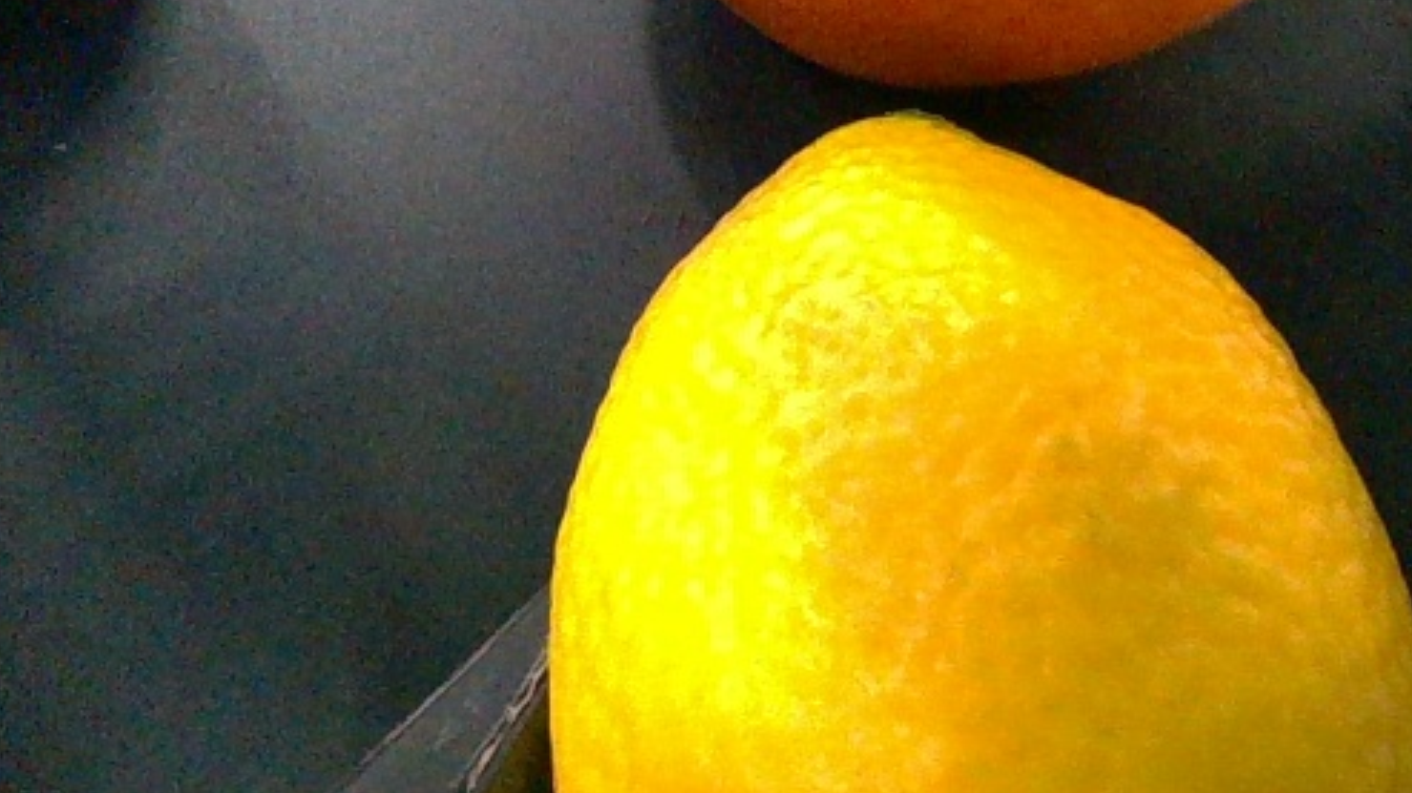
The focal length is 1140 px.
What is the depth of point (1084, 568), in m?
0.06
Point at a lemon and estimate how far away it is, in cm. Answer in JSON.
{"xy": [995, 694], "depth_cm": 6.1}
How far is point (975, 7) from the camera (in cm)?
10.8
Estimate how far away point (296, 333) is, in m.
0.13
